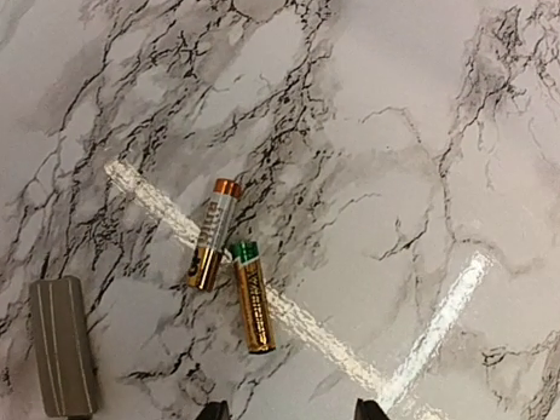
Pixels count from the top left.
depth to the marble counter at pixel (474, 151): 0.179 m
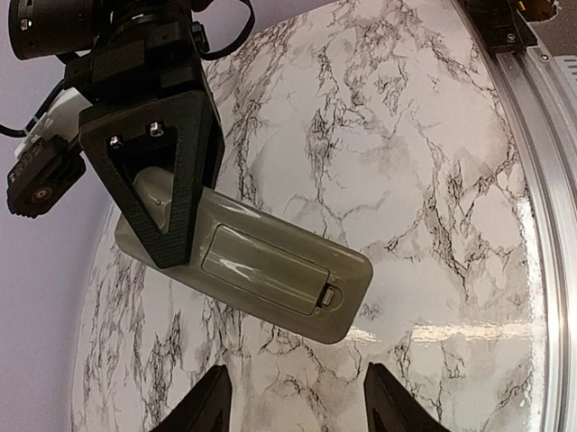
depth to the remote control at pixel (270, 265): 0.137 m
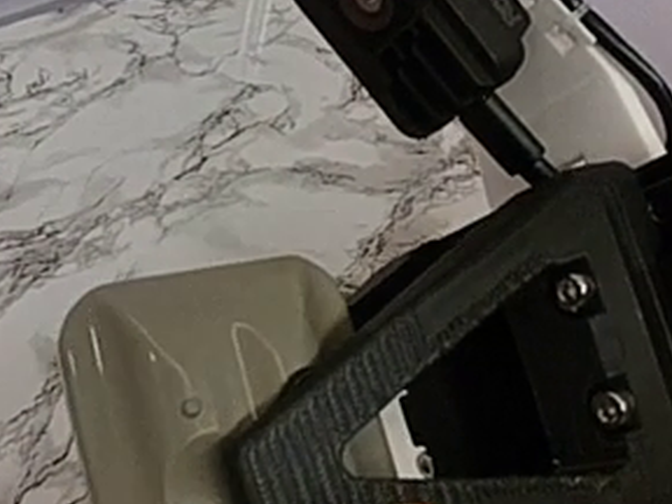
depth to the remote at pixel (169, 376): 0.112 m
